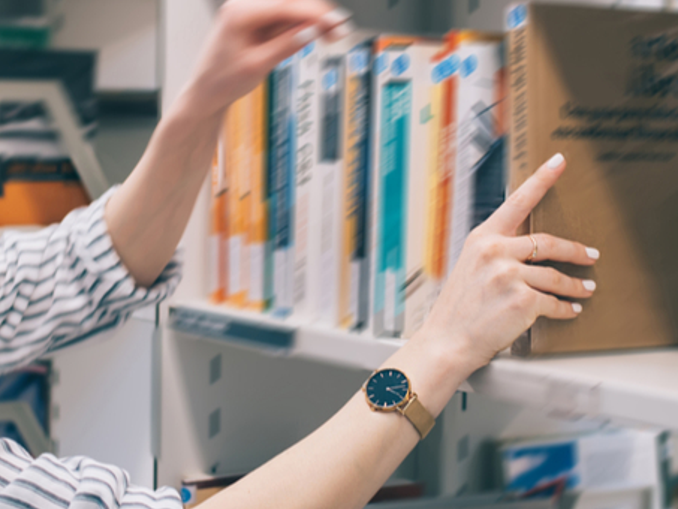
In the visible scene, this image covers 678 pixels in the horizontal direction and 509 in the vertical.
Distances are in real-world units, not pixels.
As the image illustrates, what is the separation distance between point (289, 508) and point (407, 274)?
0.95 feet

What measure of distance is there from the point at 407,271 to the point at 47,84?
39.8 inches

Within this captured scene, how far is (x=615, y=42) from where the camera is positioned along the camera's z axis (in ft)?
3.77

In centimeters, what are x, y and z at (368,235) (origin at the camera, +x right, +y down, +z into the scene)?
(3, -2, 129)

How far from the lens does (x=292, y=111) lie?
4.52 ft

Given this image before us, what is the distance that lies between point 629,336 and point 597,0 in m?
0.55

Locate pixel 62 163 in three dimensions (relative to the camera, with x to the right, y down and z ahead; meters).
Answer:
(-0.46, -0.15, 2.10)

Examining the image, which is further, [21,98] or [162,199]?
[21,98]

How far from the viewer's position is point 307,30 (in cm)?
128

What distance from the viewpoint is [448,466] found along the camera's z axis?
1.68 meters

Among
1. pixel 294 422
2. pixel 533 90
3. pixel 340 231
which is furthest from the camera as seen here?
pixel 294 422

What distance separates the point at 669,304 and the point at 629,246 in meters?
0.08

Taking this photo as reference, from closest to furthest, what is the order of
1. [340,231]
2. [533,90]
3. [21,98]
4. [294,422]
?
[533,90] → [340,231] → [294,422] → [21,98]

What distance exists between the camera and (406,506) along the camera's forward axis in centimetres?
137

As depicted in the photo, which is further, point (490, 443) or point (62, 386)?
point (62, 386)

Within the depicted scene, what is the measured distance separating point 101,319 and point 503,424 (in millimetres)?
557

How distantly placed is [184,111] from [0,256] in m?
0.36

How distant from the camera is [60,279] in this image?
1.53 meters

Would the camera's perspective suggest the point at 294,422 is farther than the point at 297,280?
Yes

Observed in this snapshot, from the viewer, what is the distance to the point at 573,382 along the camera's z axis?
1.07m

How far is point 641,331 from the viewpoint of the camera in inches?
46.7

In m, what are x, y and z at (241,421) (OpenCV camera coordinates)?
(-0.12, 0.21, 1.59)

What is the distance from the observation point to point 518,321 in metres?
1.09
